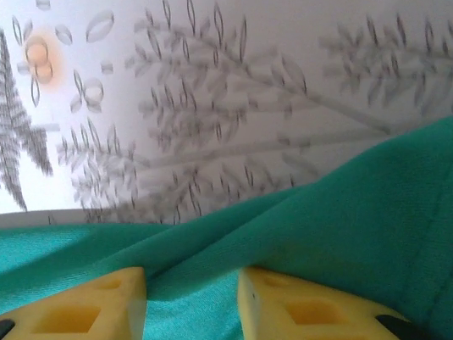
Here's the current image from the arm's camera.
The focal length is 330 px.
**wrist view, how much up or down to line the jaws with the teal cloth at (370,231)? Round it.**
Up: 1 inch.

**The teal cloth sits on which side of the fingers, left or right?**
Right.

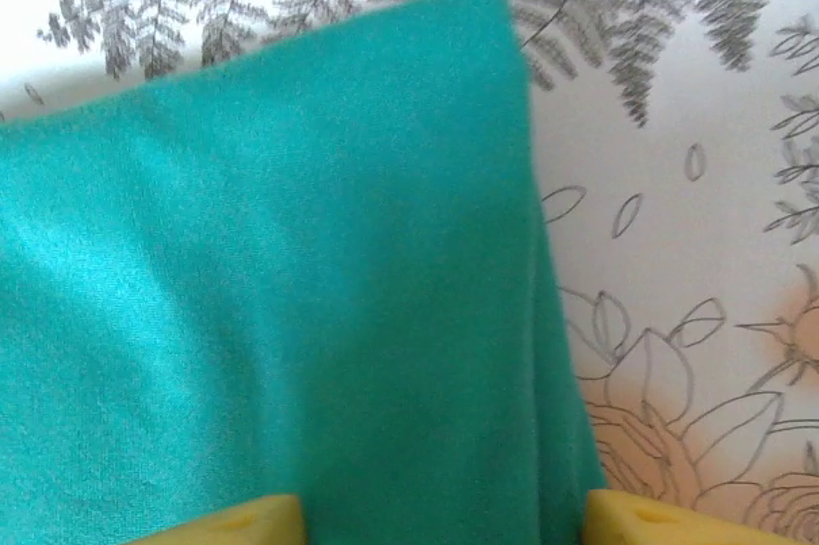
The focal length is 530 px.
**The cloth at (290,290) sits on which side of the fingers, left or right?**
Left.

